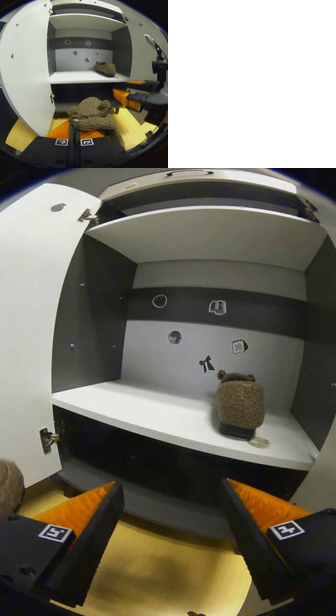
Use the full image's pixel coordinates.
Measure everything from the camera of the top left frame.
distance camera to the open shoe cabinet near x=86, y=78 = 16 inches
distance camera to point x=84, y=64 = 24 inches
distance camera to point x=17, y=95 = 5 inches
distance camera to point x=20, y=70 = 5 inches
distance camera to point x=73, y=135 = 3 inches
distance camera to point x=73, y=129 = 4 inches
